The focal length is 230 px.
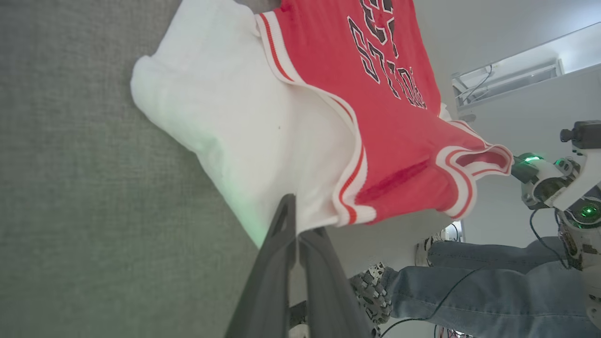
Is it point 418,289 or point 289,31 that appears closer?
point 289,31

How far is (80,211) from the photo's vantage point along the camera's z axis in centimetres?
10.4

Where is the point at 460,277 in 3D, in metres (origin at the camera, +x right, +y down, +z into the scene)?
(0.491, 0.302, 0.688)

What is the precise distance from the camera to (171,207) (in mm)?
130

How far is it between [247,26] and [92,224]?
14.8 cm

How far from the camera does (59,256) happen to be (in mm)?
99

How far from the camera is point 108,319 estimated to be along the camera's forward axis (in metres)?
0.111

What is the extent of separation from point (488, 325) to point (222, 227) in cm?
79.8

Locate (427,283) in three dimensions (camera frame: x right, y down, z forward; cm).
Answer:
(40.3, 33.1, 71.9)

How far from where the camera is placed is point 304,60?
6.89 inches

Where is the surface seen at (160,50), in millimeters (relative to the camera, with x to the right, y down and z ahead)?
(-78, -73, 125)

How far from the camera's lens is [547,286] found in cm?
57.2

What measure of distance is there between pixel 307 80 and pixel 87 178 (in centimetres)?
14.7

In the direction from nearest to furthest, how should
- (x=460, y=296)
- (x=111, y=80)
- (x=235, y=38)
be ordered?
1. (x=111, y=80)
2. (x=235, y=38)
3. (x=460, y=296)

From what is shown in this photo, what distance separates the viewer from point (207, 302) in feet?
0.473

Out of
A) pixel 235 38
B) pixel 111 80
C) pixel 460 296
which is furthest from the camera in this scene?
pixel 460 296

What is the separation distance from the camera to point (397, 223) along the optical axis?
310 millimetres

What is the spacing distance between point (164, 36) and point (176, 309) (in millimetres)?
160

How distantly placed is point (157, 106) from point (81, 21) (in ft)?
0.174

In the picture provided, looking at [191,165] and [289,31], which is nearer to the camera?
[191,165]

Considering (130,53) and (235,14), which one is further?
(235,14)

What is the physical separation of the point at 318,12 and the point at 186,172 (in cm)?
17.6

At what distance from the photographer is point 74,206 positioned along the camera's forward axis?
10.3 cm
